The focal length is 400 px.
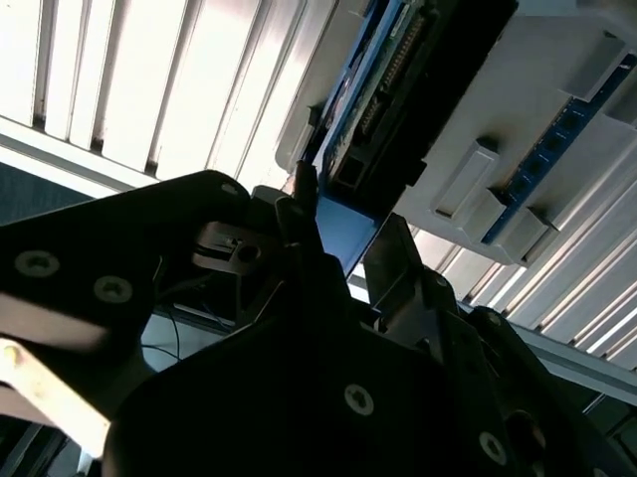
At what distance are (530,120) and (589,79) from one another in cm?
3.7

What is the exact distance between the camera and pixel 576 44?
22.8cm

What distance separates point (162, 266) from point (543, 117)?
25.7 centimetres

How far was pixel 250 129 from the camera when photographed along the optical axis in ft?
0.882

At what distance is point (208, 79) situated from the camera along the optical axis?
0.252 metres

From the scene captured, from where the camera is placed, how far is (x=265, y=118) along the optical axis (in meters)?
0.264

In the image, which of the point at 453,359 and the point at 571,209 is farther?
the point at 571,209

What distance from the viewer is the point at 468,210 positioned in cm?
27.9

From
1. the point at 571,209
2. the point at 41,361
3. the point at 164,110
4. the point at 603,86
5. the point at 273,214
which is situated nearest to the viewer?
the point at 41,361

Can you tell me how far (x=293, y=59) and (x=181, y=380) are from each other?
8.93 inches

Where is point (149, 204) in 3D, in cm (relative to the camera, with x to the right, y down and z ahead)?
(-3.8, -0.7, 9.0)

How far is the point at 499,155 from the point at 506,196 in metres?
0.031

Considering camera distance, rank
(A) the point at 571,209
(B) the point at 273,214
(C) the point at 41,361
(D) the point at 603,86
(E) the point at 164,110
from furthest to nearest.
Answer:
(A) the point at 571,209, (E) the point at 164,110, (D) the point at 603,86, (B) the point at 273,214, (C) the point at 41,361

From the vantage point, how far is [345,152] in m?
0.116

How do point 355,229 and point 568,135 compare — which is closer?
point 355,229

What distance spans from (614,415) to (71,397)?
6.125ft

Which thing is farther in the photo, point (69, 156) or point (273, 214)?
point (69, 156)

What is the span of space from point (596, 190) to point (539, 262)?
68 mm

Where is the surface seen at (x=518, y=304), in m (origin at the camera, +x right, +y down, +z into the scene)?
(0.175, 0.060, 0.341)

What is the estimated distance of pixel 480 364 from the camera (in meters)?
0.084

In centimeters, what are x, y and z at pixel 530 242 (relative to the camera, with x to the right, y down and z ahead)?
(15.0, 0.5, 27.5)

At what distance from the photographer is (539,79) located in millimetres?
238

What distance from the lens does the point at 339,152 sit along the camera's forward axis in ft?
0.403
